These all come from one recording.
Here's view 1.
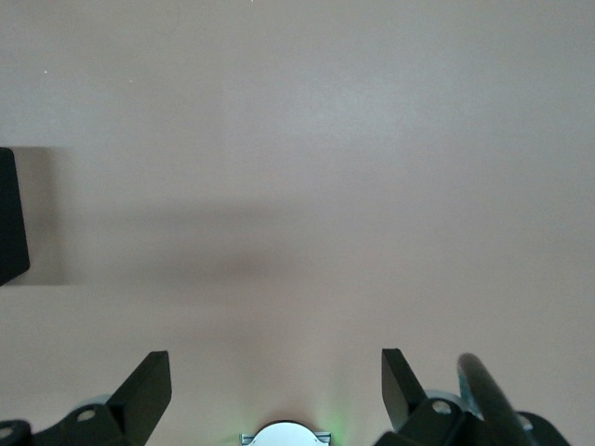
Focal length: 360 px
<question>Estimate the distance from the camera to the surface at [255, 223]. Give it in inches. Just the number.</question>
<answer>25.6</answer>
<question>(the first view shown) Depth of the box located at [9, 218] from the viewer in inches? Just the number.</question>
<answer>23.7</answer>
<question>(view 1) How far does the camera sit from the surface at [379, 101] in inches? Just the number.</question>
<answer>24.0</answer>
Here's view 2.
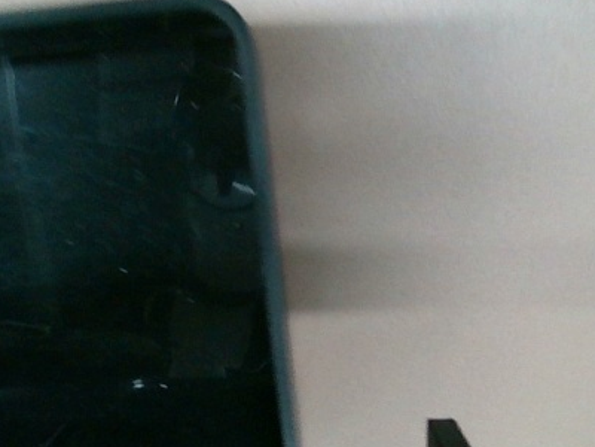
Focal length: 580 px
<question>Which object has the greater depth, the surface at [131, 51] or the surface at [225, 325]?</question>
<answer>surface at [225, 325]</answer>
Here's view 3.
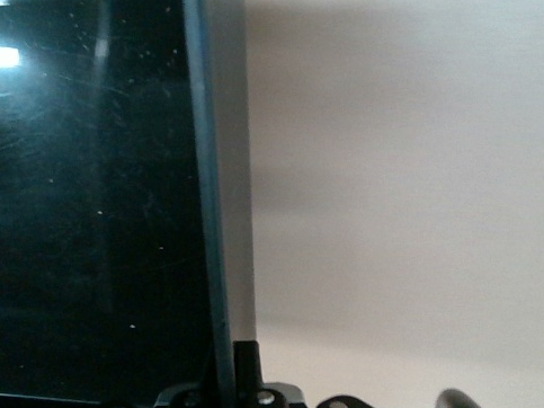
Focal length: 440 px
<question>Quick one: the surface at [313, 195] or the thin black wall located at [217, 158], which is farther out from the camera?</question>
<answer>surface at [313, 195]</answer>
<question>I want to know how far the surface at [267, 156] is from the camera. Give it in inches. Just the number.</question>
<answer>12.0</answer>
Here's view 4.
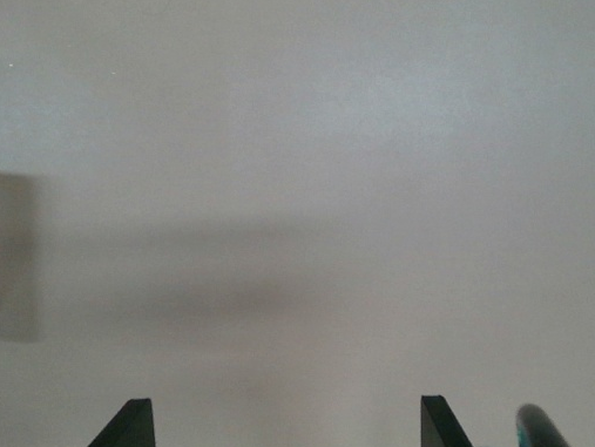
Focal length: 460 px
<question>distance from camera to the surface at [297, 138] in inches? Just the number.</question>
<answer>24.8</answer>
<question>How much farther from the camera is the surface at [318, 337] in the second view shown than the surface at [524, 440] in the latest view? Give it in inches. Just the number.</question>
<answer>5.9</answer>
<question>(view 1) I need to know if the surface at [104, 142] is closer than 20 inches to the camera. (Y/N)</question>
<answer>N.</answer>
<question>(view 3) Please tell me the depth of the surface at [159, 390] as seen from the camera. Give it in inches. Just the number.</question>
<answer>9.5</answer>
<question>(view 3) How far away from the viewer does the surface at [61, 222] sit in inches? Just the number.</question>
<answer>9.2</answer>
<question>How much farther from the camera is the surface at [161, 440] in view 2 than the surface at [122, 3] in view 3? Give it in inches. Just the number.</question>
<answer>3.6</answer>
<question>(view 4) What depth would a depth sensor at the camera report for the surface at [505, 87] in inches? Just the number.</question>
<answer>23.7</answer>
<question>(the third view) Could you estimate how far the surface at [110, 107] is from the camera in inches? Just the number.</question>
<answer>8.3</answer>
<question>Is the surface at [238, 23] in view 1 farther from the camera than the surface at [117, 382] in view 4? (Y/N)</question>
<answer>N.</answer>
